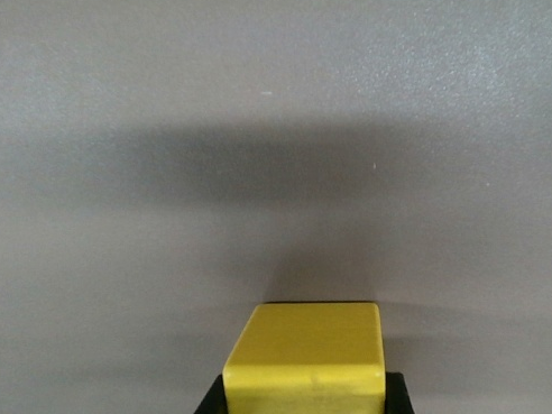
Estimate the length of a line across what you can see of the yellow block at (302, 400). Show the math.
Actual span: about 4.7 cm
Opposite edges: (226, 402), (383, 398)
Span in pixels = sqrt((383 - 226)^2 + (402 - 398)^2) = 157 px
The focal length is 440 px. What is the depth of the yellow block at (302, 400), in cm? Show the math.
Distance = focal length * actual span / span in pixels = 440 * 4.7 / 157 = 13.2 cm
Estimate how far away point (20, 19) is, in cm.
15.5
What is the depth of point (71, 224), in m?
0.175
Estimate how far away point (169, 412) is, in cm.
19.4
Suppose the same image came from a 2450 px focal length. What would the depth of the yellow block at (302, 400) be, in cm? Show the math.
Distance = focal length * actual span / span in pixels = 2450 * 4.7 / 157 = 73.3 cm
